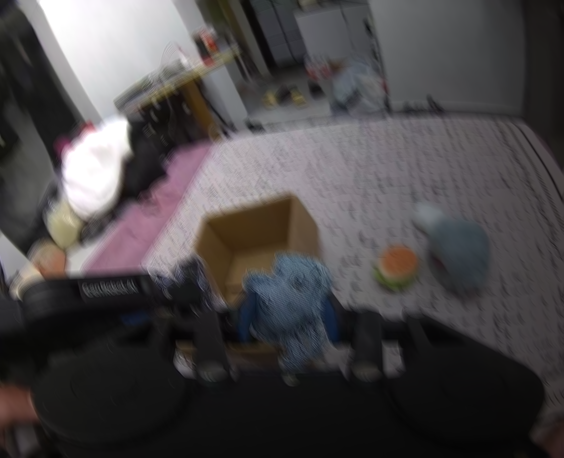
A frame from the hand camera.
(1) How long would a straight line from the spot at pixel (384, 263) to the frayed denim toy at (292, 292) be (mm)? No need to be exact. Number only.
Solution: 218
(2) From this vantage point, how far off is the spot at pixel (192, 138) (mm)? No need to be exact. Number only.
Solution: 1471
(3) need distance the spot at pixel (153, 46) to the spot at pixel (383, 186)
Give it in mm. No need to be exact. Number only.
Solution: 1891
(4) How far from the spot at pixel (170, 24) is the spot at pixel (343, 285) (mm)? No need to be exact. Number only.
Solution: 1923
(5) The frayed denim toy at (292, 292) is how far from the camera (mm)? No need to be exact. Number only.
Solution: 131
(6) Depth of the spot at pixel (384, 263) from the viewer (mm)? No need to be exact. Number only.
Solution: 315
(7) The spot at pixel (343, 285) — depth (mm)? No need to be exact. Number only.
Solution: 341
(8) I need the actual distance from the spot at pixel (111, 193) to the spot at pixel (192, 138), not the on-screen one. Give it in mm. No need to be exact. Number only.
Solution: 893
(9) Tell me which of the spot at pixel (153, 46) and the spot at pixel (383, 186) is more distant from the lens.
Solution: spot at pixel (153, 46)
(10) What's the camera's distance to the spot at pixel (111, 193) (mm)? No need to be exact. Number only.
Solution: 700
